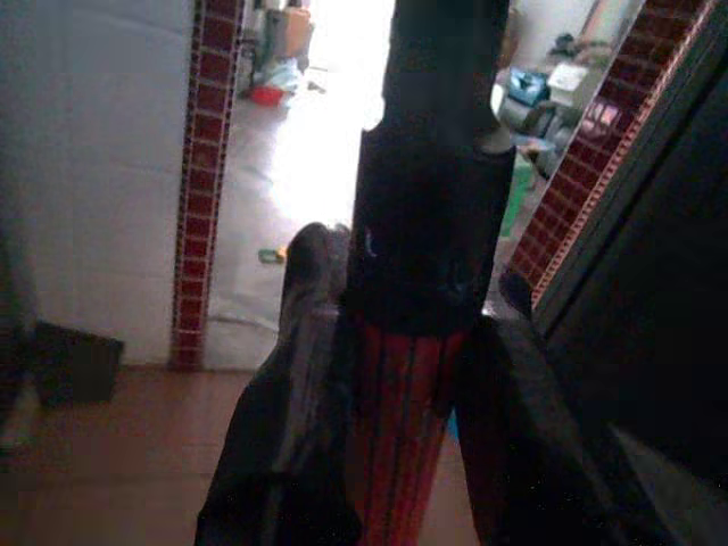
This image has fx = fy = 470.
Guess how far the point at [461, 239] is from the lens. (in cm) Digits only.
6.4

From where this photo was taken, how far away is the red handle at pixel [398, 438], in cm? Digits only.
8.3

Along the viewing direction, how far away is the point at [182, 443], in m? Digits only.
0.856

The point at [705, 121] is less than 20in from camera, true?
no

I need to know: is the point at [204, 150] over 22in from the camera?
yes

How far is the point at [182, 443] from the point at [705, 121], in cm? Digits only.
122.6

